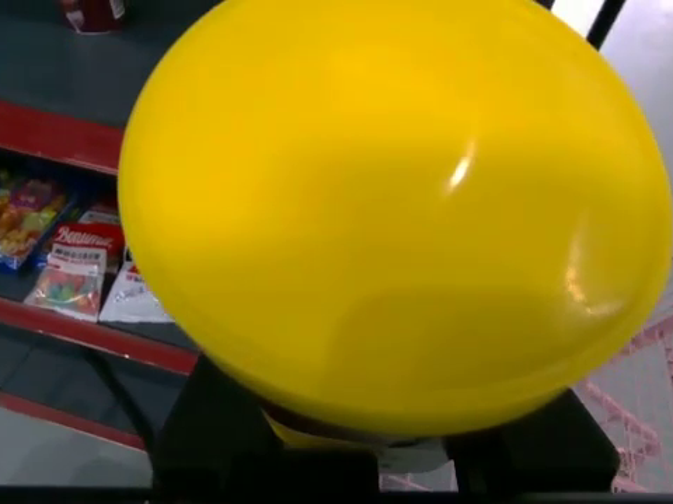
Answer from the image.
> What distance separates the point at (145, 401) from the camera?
102.4 cm
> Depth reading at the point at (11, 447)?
99.8 cm
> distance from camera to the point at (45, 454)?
99.6 cm
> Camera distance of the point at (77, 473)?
98.3 cm
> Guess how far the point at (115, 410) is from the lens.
100.9 cm
